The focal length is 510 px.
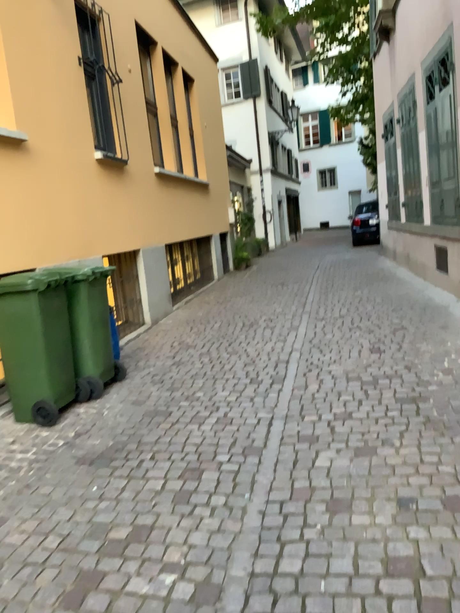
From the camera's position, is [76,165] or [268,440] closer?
[268,440]

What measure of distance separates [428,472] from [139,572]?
1.41m

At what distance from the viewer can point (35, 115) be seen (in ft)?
14.7

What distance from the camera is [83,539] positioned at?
2.25m

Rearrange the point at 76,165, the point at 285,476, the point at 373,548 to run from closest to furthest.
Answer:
1. the point at 373,548
2. the point at 285,476
3. the point at 76,165

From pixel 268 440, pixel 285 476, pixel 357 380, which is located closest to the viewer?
pixel 285 476

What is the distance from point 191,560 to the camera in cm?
206

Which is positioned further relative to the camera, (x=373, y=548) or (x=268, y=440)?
(x=268, y=440)

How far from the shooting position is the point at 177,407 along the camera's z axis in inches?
146

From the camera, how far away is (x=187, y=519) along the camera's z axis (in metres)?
2.34

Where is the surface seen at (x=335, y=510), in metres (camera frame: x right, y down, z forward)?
(0.47, 0.93, 2.26)

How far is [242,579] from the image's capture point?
6.33 ft

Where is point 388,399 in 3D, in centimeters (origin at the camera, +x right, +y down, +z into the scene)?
(106, 67, 341)

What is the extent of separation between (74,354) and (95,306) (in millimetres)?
436

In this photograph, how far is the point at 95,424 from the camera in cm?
350

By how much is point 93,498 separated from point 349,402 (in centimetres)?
179

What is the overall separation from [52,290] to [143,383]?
119 centimetres

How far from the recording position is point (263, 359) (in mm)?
4750

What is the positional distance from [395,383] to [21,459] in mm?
2544

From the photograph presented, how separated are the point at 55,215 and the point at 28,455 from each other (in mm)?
2257

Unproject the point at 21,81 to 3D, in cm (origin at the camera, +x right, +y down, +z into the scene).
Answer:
(-175, -184, 431)

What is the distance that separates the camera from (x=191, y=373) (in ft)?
14.8
